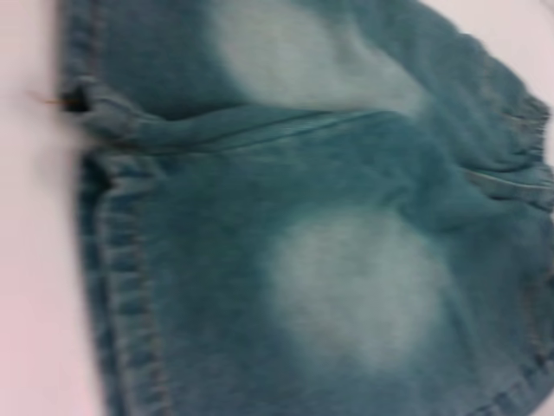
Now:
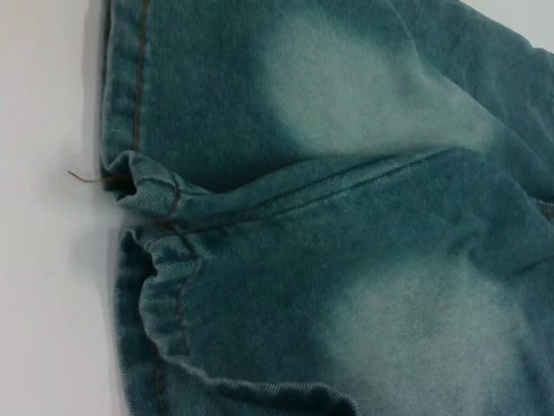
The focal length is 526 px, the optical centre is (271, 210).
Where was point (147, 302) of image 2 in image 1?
[102, 213]
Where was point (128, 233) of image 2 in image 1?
[85, 153]
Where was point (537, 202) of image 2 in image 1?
[463, 170]
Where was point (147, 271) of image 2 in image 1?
[102, 186]
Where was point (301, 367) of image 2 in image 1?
[245, 290]
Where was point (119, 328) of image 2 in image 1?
[78, 237]
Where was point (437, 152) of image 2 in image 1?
[371, 112]
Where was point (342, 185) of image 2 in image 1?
[284, 132]
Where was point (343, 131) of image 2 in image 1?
[286, 87]
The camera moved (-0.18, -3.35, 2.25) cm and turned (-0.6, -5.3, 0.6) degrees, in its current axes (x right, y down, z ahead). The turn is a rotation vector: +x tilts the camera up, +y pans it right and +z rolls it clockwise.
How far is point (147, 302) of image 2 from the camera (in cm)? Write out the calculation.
Match in image 1: (102, 213)
Lens distortion: small
Without the rotation = (102, 213) rotated by (0.6, 5.3, -0.6) degrees = (154, 209)
Shift in y = 209 - 302 = -93 px
Pixels from centre = 209 - 210 = -1 px
Depth = (focal length * move down - pixels from centre * move ahead) / shift = (526 * (-3.35) - (-1) * 2.25) / (-93) = (-1762.1 - (-2.25)) / (-93) = -1759.85 / (-93) = 18.9 cm
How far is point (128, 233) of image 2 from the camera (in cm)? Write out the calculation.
Match in image 1: (85, 153)
Lens distortion: small
Without the rotation = (85, 153) rotated by (0.6, 5.3, -0.6) degrees = (137, 151)
Shift in y = 151 - 233 = -82 px
Pixels from centre = 151 - 210 = -59 px
Depth = (focal length * move down - pixels from centre * move ahead) / shift = (526 * (-3.35) - (-59) * 2.25) / (-82) = (-1762.1 - (-132.75)) / (-82) = -1629.35 / (-82) = 19.9 cm
